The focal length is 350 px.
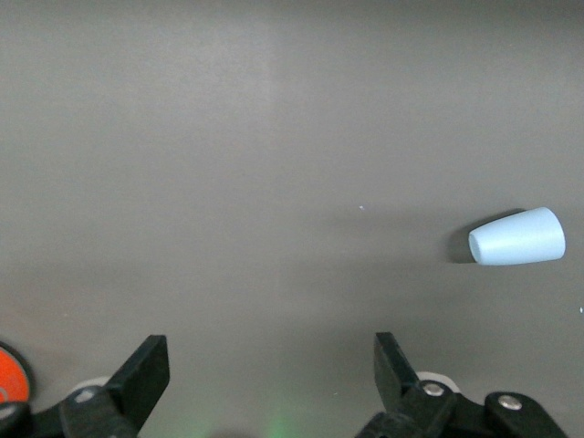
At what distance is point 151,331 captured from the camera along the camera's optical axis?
62.5cm

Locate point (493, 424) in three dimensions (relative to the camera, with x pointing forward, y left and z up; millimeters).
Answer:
(94, -53, -54)

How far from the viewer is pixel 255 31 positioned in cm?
49.7

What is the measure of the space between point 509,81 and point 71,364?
870mm

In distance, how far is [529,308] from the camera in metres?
0.59

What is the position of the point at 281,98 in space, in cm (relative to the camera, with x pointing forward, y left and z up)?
(51.9, 2.0, 18.3)

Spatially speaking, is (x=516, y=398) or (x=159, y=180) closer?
(x=516, y=398)

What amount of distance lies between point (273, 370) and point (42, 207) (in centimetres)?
47.9

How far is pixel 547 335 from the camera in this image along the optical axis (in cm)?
60.2

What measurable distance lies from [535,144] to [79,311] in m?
0.79

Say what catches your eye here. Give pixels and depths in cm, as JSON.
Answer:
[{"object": "cup", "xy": [517, 238], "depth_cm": 50.3}]

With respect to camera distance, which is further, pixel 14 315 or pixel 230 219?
pixel 14 315

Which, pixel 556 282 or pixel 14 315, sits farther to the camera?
pixel 14 315

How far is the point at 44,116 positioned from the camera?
0.54 meters

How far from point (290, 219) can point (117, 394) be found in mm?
458

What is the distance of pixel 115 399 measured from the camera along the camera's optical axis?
0.11 metres

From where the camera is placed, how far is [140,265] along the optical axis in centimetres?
59.3

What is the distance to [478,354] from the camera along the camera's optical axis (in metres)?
0.61
